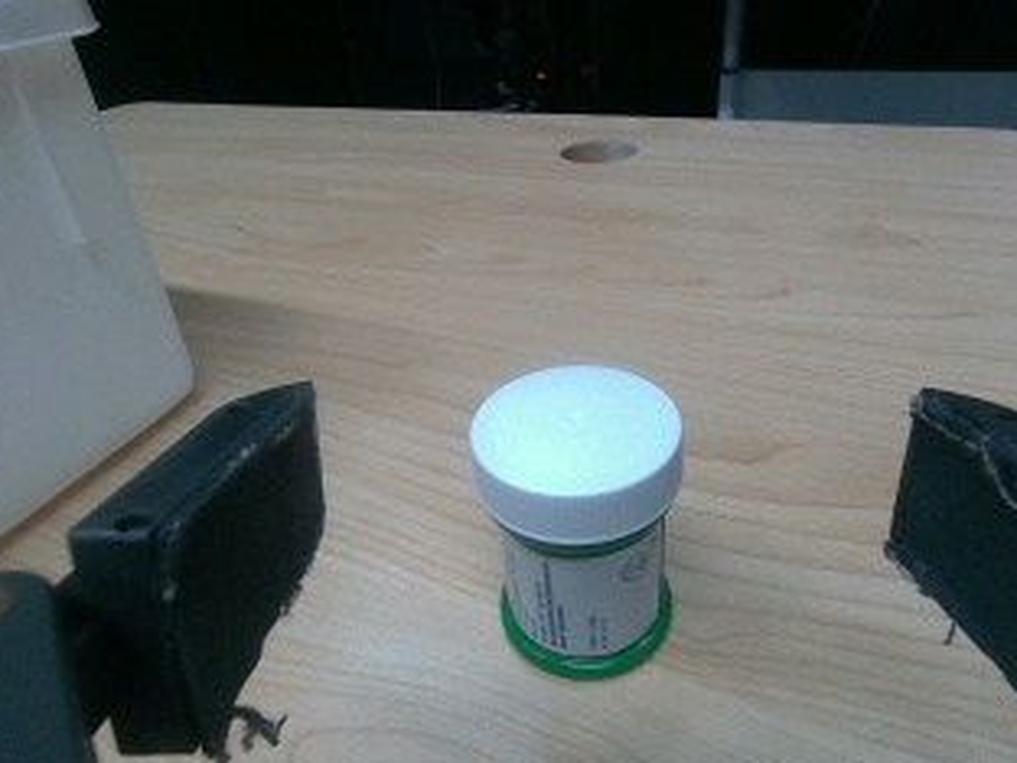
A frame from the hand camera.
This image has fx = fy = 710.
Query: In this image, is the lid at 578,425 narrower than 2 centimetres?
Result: Nope.
